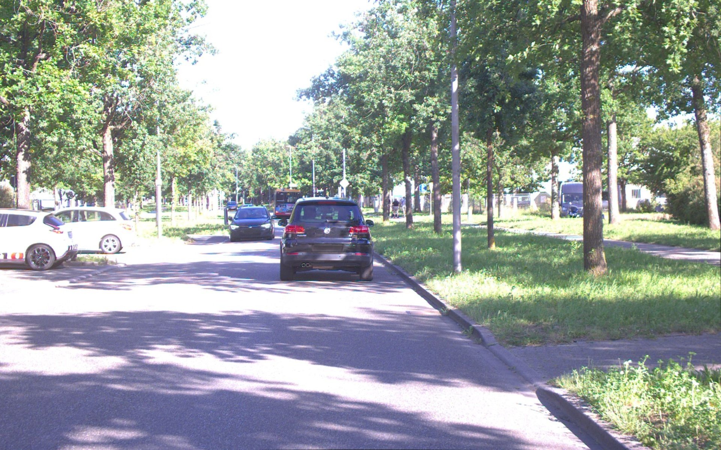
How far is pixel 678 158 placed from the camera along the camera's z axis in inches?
2844

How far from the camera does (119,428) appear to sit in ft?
28.3

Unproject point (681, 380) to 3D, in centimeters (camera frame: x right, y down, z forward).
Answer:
(229, 112, 911)

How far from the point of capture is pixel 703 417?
7.56 m

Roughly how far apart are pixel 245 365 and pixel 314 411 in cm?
271

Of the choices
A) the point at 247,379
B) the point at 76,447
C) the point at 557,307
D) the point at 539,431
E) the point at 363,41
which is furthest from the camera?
the point at 363,41

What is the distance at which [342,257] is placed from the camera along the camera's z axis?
24.3 meters

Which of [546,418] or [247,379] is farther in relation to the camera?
[247,379]

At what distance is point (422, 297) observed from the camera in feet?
66.1

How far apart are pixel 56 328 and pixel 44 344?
175 centimetres

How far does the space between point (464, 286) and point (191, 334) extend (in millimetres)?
5825

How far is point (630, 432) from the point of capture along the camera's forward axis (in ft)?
26.1

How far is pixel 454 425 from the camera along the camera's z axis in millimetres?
8886

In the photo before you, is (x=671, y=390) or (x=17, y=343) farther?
(x=17, y=343)

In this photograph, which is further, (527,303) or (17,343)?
(527,303)

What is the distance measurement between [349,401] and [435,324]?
6012 millimetres

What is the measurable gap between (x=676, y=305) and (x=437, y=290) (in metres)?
6.86

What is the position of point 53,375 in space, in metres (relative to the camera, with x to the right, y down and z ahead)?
(-2.67, 1.36, 11.28)

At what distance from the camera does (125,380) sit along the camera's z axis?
10953mm

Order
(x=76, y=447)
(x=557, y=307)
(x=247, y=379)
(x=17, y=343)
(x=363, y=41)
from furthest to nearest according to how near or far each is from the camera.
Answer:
(x=363, y=41) > (x=557, y=307) > (x=17, y=343) > (x=247, y=379) > (x=76, y=447)

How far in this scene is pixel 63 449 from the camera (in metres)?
8.01

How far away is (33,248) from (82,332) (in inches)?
687

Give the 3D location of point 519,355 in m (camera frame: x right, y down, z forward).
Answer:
(1.57, 1.31, 12.49)
